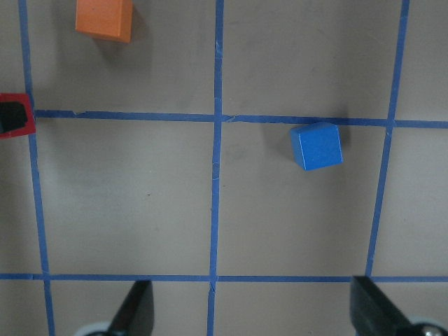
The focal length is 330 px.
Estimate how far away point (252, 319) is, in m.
0.506
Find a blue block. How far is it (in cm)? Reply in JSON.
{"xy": [316, 141], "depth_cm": 39.6}
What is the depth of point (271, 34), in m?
0.414
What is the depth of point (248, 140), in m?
0.443
